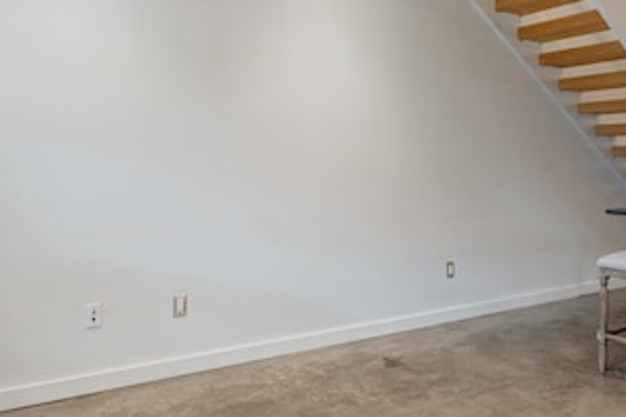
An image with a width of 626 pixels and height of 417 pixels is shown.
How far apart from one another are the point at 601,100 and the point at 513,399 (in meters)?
2.58

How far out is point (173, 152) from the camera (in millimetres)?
3155

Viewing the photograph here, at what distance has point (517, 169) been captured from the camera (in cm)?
437

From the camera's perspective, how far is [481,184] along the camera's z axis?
422 centimetres

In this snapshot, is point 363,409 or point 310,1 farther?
point 310,1

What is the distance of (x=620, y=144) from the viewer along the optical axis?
15.3ft

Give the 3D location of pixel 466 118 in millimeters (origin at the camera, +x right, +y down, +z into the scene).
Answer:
(1161, -673, 4101)

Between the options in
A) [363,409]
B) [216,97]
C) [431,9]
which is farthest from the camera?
[431,9]

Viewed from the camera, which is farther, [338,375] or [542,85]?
[542,85]

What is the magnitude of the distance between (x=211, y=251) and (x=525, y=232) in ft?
8.36

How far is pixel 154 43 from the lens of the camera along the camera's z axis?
10.1 feet

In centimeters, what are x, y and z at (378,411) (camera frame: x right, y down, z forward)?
(32, 93, 272)

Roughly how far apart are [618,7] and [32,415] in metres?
3.70

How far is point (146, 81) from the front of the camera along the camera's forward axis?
10.0ft

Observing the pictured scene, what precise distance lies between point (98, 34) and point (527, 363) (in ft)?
9.51

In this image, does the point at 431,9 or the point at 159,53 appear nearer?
the point at 159,53

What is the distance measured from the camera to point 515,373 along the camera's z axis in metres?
3.07

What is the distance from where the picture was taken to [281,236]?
3.48m

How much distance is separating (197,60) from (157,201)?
0.79 meters

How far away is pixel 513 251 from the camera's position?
4.41 meters

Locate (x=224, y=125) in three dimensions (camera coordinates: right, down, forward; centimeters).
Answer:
(-47, -48, 327)

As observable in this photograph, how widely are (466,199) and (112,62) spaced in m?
2.54

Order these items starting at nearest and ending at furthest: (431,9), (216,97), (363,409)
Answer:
(363,409)
(216,97)
(431,9)
